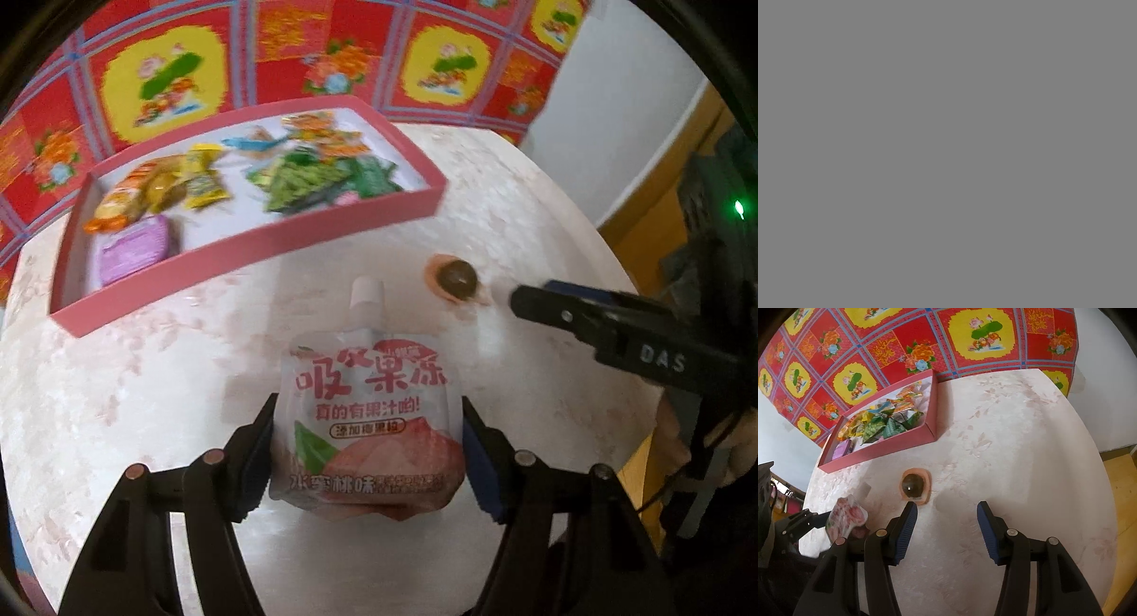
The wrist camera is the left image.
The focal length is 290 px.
Input: Let me know whether the peach jelly pouch at 367,423 exceeds 4.3 cm in width. Reply YES or NO.
Output: YES
Input: Is it the table at 521,200 or the peach jelly pouch at 367,423 that's farther from the camera?
Output: table
